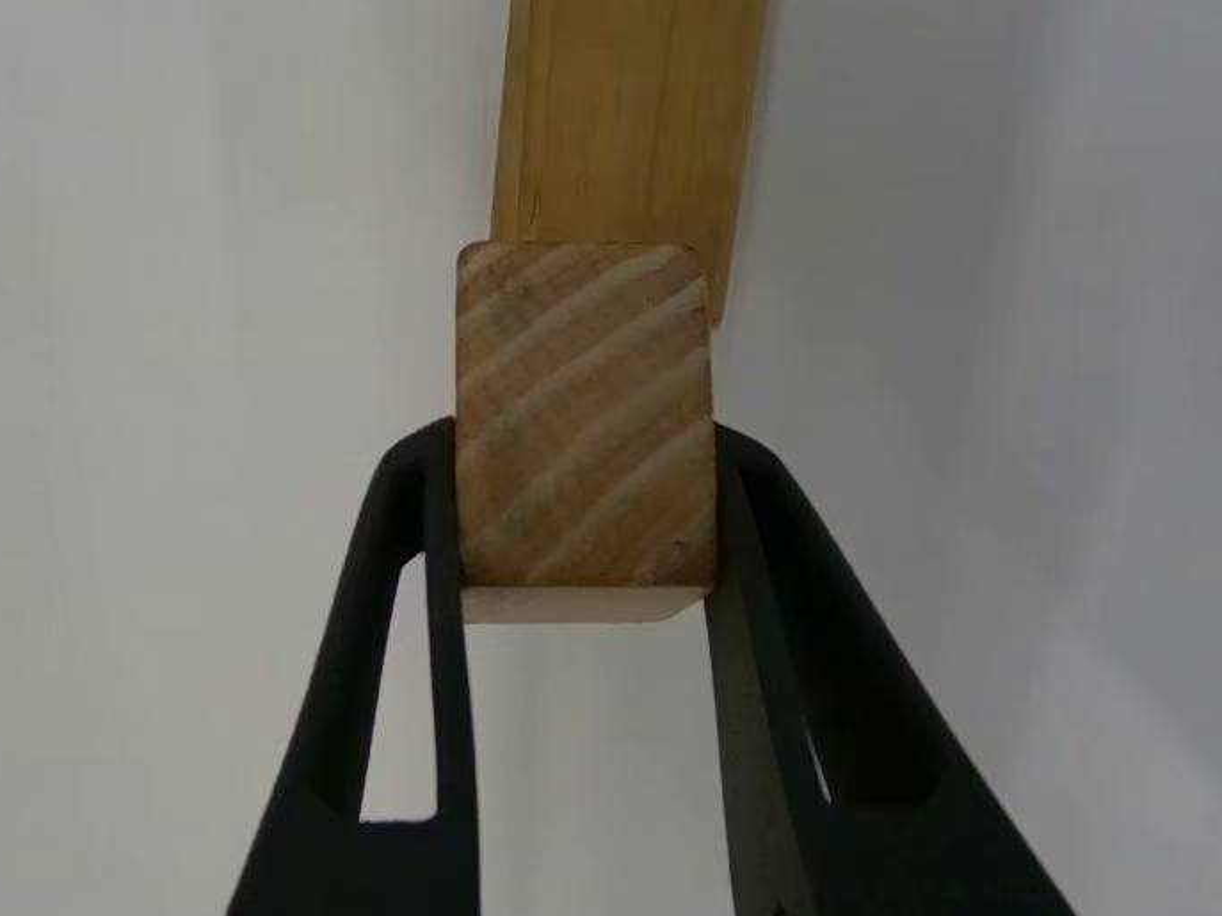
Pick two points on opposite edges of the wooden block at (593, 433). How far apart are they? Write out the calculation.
True span: about 2.5 cm
Edge pixels: (454, 433), (712, 433)
Span in the image = 712 - 454 = 258 px
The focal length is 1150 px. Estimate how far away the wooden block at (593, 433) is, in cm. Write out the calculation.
Depth = focal length * true span / span in the image = 1150 * 2.5 / 258 = 11.1 cm
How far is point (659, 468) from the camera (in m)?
0.11
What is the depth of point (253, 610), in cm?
24.1
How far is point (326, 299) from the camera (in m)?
0.21
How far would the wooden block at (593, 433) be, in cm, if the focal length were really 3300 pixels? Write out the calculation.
Depth = focal length * true span / span in the image = 3300 * 2.5 / 258 = 32.0 cm
